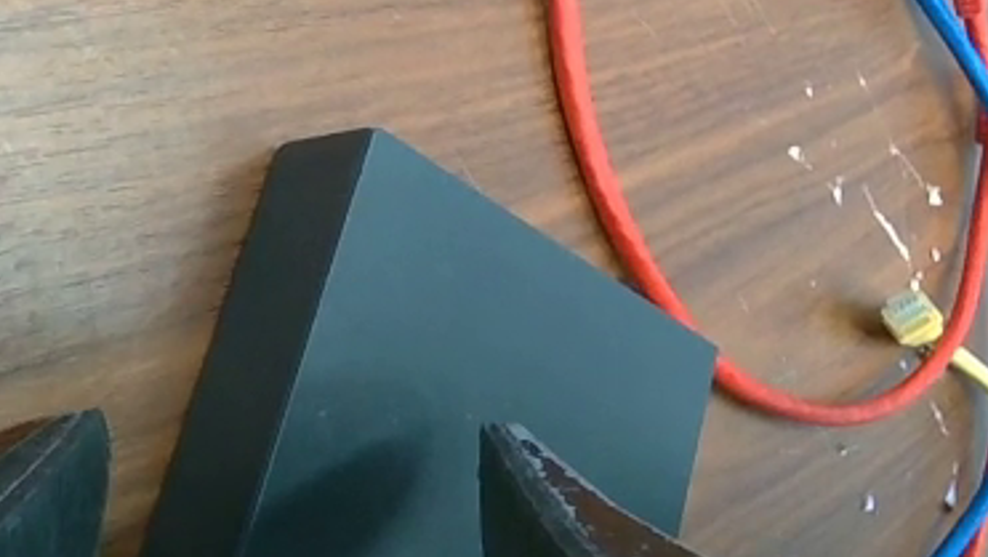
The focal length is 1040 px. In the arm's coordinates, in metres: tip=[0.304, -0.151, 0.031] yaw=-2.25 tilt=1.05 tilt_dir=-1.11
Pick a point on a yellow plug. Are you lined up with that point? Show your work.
Yellow plug: pixel (912, 315)
Going straight down, the gripper lands at: (289, 441)
Error right in the picture: about 0.234 m
Error up in the picture: about 0.023 m
Picture right, in the arm's axes = (cos(yaw), sin(yaw)) = (cos(-2.25), sin(-2.25)) = (-0.628, -0.778)
Picture up, in the arm's axes = (-sin(yaw), cos(yaw)) = (0.778, -0.628)
Move = error right * picture right + error up * picture up = 0.234 * (-0.628, -0.778) + 0.023 * (0.778, -0.628) = (-0.129, -0.196) m
New position = tip + move = (0.304, -0.151) + (-0.129, -0.196) = (0.175, -0.347) m
Length of the move = sqrt((-0.129)^2 + (-0.196)^2) = 0.235 m
Lined up (within 0.02 m)? 0.235 >= 0.02, so no
